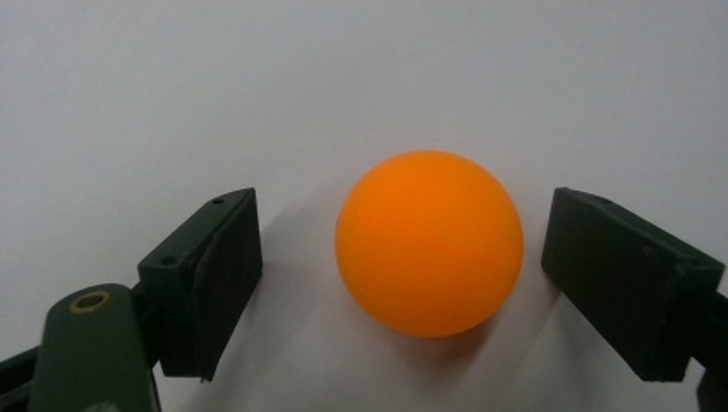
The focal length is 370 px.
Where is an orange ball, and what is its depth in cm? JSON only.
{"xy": [431, 236], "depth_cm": 6.8}
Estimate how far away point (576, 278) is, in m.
0.080
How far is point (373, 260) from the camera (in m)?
0.073
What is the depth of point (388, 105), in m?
0.126
